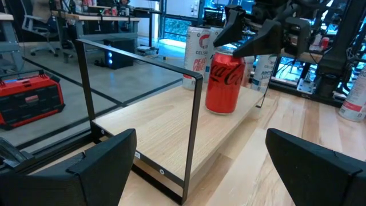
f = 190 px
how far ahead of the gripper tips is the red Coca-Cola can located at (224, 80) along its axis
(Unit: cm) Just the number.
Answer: 25.6
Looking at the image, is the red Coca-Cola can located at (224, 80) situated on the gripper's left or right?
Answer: right
